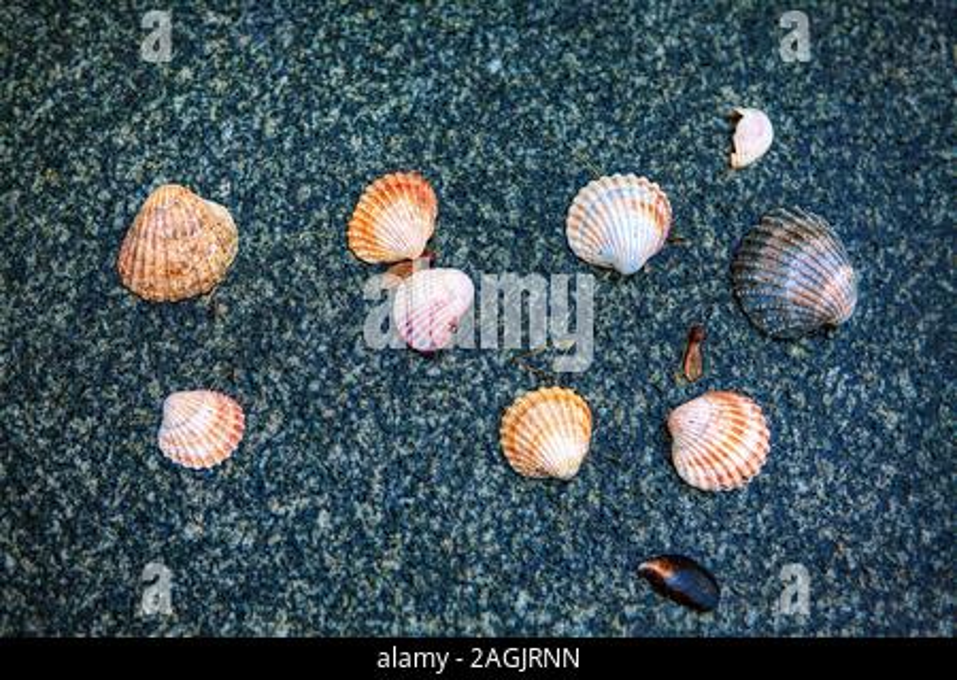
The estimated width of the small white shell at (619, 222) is 0.03 m.
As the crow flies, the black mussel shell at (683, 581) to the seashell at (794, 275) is 0.09 m.
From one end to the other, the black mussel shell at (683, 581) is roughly 0.02 m.
